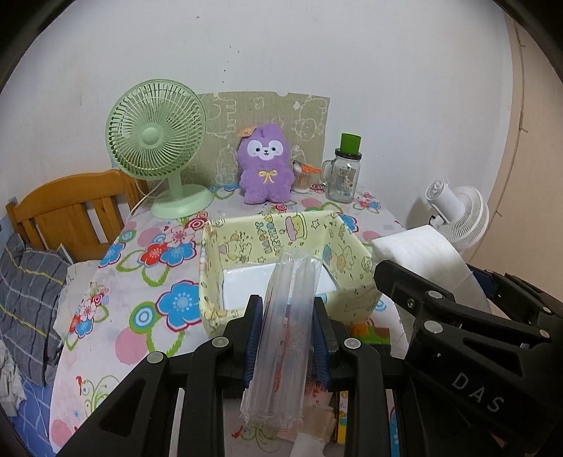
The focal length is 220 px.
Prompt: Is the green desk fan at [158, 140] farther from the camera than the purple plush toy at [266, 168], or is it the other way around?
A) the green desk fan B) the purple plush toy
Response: B)

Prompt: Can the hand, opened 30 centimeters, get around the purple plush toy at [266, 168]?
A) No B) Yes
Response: B)

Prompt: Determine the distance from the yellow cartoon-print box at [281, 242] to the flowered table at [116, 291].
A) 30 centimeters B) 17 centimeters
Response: A)

